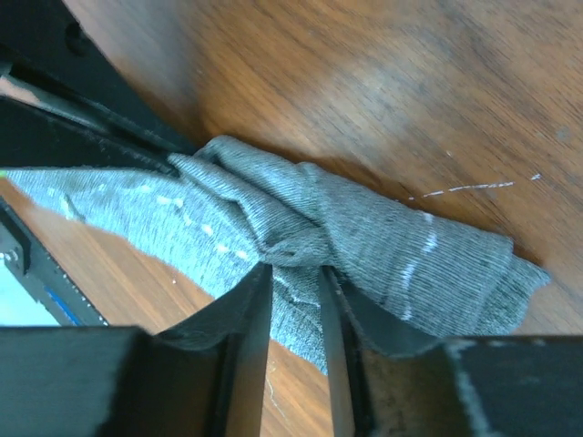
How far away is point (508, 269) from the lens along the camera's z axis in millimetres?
109

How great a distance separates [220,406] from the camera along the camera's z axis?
0.198 ft

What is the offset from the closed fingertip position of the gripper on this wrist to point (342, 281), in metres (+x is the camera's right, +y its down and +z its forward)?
(0.016, 0.001, -0.032)

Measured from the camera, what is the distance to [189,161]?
0.489 ft

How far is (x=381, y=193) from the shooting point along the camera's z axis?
13.1cm

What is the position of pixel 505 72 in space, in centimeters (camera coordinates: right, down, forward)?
(5.6, -4.1, 9.6)

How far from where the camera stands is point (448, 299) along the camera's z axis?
113mm

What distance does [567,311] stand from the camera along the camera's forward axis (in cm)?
11.3

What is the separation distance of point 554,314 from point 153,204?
0.571ft

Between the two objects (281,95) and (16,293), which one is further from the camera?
(16,293)

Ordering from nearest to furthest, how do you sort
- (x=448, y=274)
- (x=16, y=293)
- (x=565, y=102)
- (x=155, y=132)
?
(x=565, y=102), (x=448, y=274), (x=155, y=132), (x=16, y=293)

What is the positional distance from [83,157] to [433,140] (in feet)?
0.361

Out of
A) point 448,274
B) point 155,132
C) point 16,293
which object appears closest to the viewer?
point 448,274

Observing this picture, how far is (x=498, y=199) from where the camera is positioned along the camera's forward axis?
0.110 meters

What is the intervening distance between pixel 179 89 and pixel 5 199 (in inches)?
12.61

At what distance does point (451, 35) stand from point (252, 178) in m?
0.083

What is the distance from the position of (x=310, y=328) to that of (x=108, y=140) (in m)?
0.100

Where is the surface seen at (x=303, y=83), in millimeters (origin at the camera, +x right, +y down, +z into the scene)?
(2, -51, 129)

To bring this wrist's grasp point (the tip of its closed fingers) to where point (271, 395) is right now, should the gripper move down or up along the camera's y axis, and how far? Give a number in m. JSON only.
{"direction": "down", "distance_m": 0.097}

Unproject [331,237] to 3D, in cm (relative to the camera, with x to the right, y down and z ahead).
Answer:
(1.1, 0.4, 12.4)

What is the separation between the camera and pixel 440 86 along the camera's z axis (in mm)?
106

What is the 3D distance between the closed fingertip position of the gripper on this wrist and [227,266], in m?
0.036

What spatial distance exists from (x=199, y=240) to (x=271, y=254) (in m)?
0.051

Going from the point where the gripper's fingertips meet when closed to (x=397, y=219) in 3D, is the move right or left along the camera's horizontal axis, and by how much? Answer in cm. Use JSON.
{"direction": "right", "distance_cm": 3.4}

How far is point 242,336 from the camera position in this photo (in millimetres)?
75

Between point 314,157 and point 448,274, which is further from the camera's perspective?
point 314,157

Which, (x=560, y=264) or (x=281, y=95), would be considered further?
(x=281, y=95)
